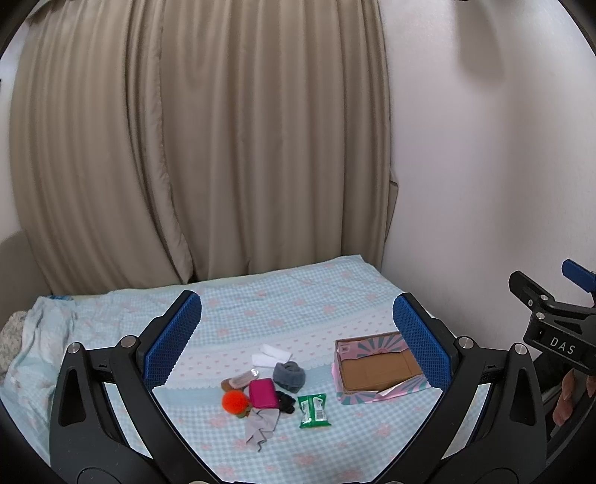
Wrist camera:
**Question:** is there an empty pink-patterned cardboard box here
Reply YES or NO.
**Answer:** YES.

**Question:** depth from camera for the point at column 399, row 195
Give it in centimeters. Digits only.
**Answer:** 101.6

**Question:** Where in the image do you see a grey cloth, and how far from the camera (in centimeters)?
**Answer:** column 261, row 426, 45.1 cm

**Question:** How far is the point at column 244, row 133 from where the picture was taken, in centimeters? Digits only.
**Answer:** 87.4

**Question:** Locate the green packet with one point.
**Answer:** column 314, row 410

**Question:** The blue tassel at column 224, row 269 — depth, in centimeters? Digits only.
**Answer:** No blue tassel in this image.

